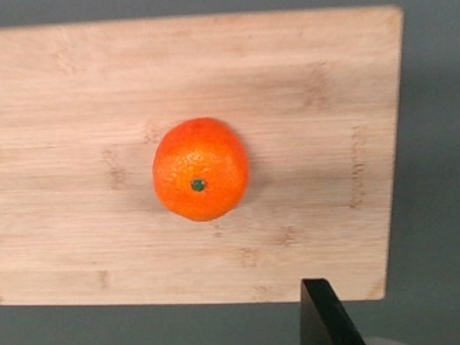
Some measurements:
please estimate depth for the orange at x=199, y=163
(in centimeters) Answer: 35.1
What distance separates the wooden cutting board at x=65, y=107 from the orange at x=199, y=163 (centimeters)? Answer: 12.0
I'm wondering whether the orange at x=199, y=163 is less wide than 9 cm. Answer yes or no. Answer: Yes.
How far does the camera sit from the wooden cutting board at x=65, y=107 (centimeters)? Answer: 40.4
